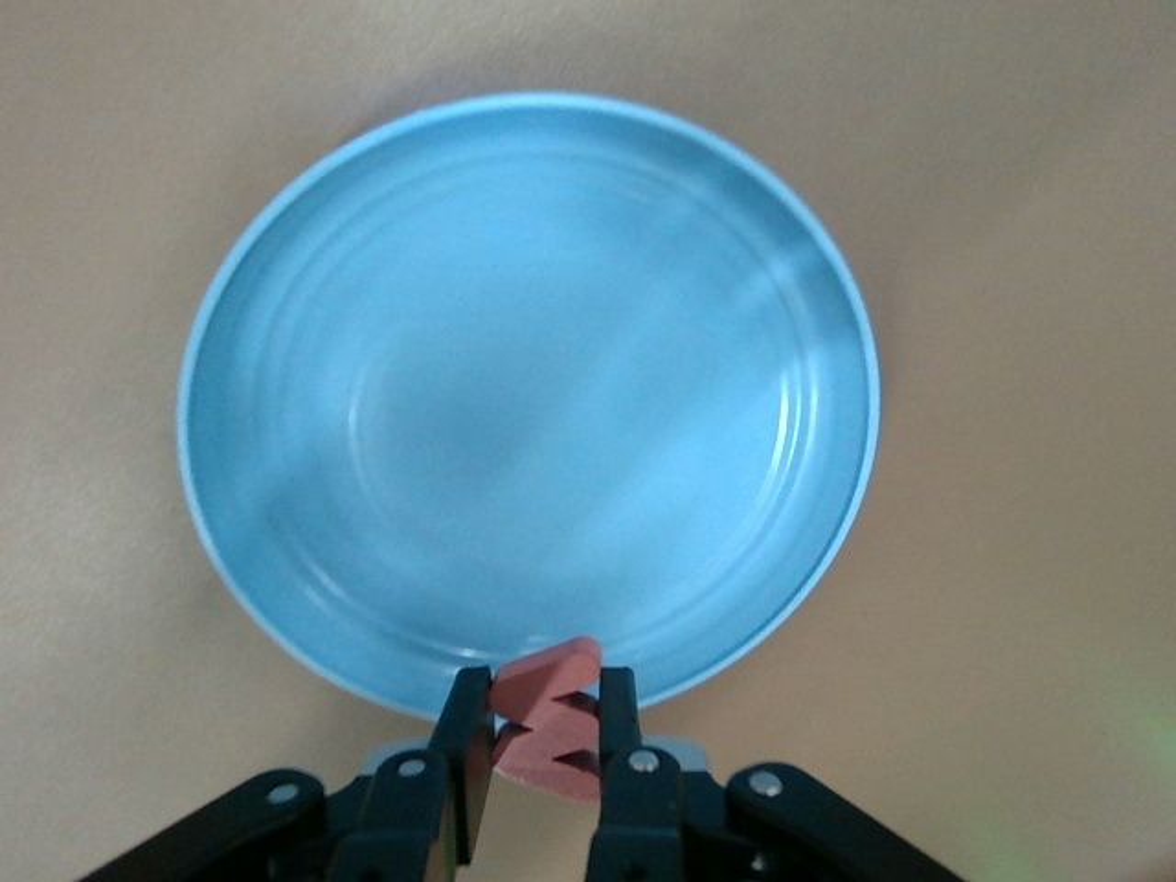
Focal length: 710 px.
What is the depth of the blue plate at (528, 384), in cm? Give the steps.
Physical size ≈ 18.9 cm
Edge pixels: (180, 422), (877, 381)
Size in pixels = √((877 − 180)² + (422 − 381)²) = 698 px
Distance = focal length × physical size ÷ size in pixels = 710 × 18.9 ÷ 698 = 19.2 cm
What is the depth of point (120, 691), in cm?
24.6
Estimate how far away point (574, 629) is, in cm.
25.1
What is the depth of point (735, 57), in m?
0.186
